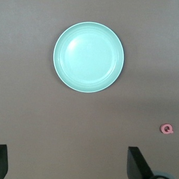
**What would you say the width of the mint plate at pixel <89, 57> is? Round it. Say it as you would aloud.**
Twenty centimetres.

